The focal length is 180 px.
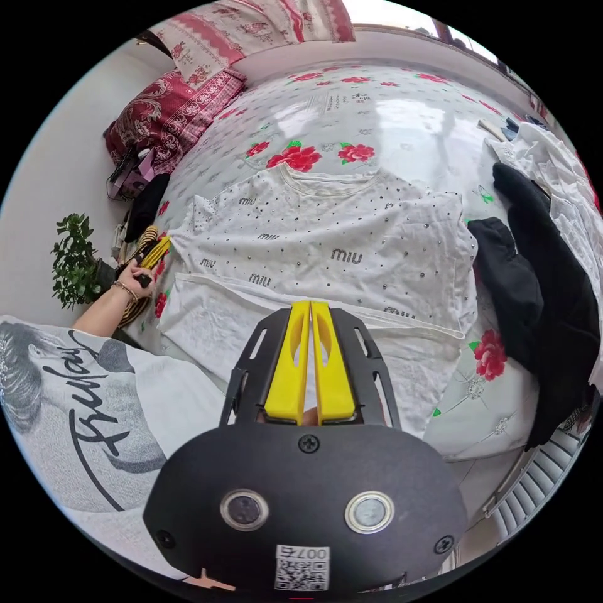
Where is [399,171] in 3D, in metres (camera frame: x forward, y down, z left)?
(0.237, -0.252, -0.180)

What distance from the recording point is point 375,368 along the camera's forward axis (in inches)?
2.82

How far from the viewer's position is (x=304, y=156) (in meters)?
0.310

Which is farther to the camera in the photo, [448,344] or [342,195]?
[342,195]

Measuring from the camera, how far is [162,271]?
416mm

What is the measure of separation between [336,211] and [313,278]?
122 millimetres

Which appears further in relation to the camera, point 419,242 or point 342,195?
point 342,195

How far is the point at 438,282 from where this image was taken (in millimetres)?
196

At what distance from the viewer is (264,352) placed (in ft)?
0.267

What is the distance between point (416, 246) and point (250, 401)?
26.1 centimetres

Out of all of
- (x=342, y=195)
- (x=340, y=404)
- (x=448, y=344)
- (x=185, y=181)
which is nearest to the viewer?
(x=340, y=404)

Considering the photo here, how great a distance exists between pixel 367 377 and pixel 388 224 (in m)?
0.238

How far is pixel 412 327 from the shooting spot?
206 millimetres

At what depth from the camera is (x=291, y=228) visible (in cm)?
28.5

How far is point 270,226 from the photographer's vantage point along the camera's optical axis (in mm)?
301

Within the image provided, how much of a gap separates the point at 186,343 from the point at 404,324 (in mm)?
407

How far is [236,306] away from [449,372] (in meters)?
0.348

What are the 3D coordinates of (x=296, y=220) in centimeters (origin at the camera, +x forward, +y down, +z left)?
(28.5, -15.4, 1.1)

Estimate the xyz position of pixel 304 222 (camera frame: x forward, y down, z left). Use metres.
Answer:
(0.279, -0.146, -0.003)

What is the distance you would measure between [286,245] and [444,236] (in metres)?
0.242

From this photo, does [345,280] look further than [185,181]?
No

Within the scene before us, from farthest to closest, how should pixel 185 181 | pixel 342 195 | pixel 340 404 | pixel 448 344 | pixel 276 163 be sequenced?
pixel 185 181
pixel 276 163
pixel 342 195
pixel 448 344
pixel 340 404

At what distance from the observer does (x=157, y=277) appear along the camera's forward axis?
423 millimetres
